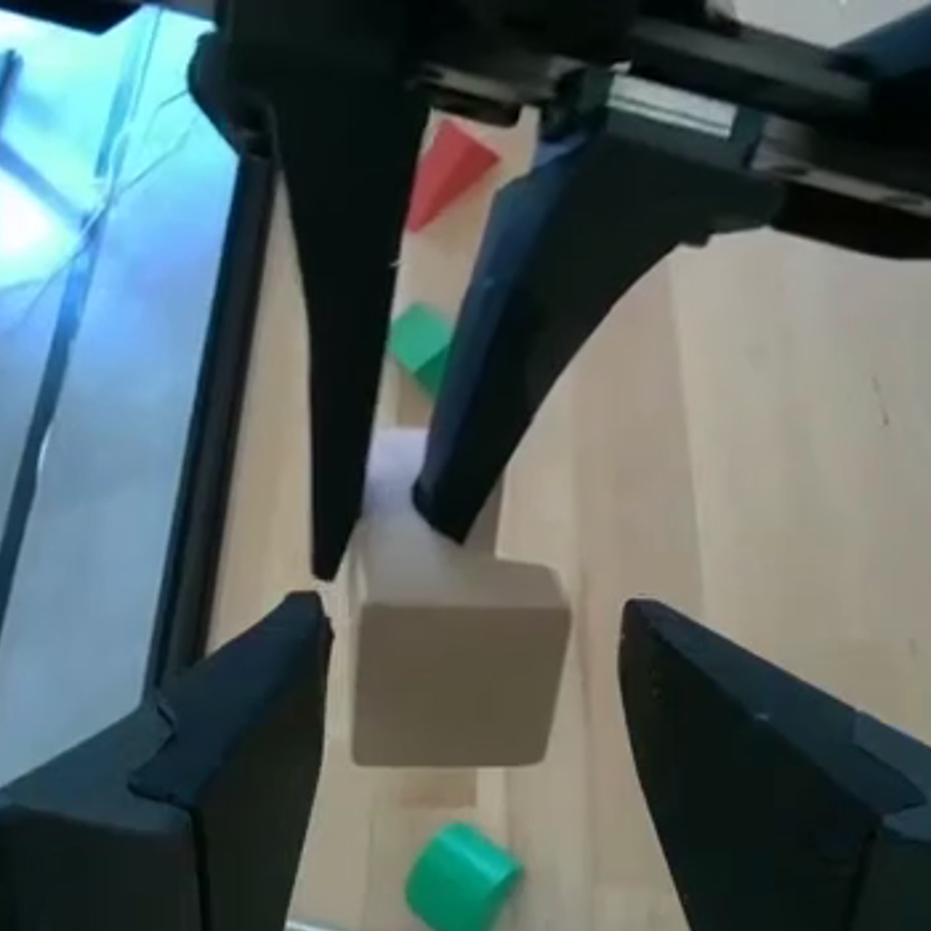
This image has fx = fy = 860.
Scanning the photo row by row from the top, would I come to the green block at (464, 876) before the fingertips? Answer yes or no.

No

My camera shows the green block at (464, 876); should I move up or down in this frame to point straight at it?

down

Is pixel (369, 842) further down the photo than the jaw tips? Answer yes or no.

Yes

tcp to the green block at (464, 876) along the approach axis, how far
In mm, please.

153

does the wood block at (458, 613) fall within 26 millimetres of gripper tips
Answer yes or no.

Yes

